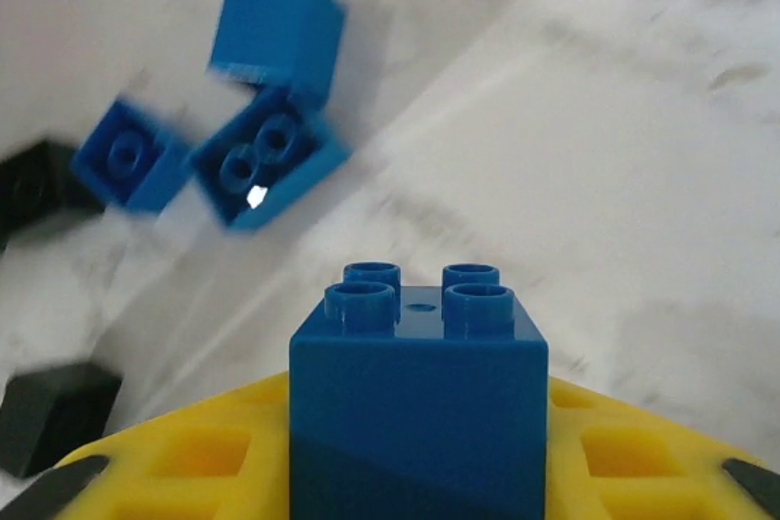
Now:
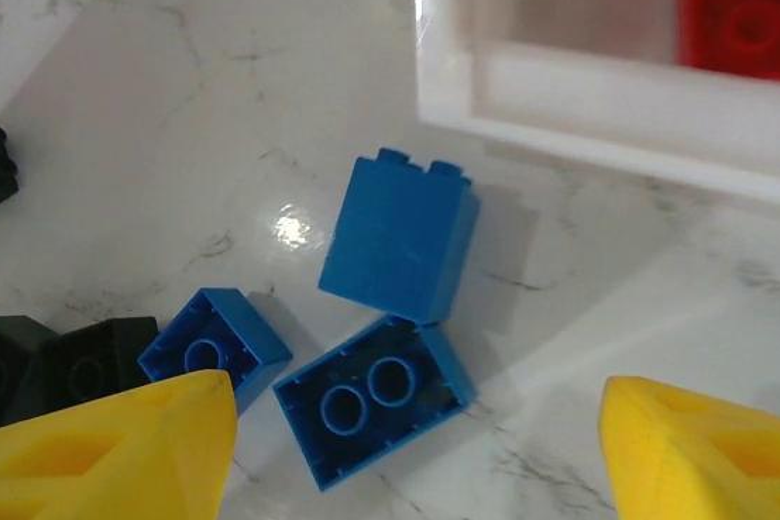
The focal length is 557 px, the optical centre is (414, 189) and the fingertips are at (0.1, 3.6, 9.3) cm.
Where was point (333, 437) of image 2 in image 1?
[232, 194]
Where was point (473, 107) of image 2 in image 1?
out of view
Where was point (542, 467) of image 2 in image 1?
[408, 204]
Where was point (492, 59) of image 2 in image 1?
out of view
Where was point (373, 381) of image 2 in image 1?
[258, 145]
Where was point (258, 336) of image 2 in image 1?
[165, 130]
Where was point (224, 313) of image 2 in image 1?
[137, 111]
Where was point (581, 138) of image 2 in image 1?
out of view
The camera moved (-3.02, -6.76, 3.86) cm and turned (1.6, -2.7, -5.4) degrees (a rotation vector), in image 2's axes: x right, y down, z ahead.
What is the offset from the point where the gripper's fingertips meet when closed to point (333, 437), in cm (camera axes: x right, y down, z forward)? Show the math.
Same point in image 1: (232, 194)
Lens distortion: small
Corrected for the turn = (232, 194) rotated by (-1.6, 2.7, 5.4) degrees = (260, 194)
Disparity in y = 194 − 437 = -243 px
Pixels from centre = 194 − 189 = 5 px
Depth = (focal length × move down − pixels from centre × move ahead) / disparity = (557 × (-6.76) − 5 × 3.86) / (-243) = (-3765.32 − 19.3) / (-243) = -3784.62 / (-243) = 15.6 cm
Right of the camera = (x − centre x) × depth / focal length = (333 − 414) × 15.6 / 557 = -2.3 cm
Down from the camera = (y − centre y) × depth / focal length = (437 − 189) × 15.6 / 557 = 6.9 cm
Offset = (right, down, depth) − fingertips = (-2.3, 6.9, 15.6) − (0.1, 3.6, 9.3) = (-2.4, 3.3, 6.3) cm
Would closing now pinch that exact spot? no
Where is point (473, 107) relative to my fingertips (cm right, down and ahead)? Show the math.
Same point in image 1: out of view, so can't triangulate
Depth ≈ 14.3 cm
Right of the camera = (x − centre x) × depth / focal length = (473 − 414) × 14.3 / 557 = 1.5 cm
Down from the camera = (y − centre y) × depth / focal length = (107 − 189) × 14.3 / 557 = -2.1 cm
Offset = (right, down, depth) − fingertips = (1.5, -2.1, 14.3) − (0.1, 3.6, 9.3) = (1.4, -5.7, 5.0) cm
Would closing now pinch that exact spot? no
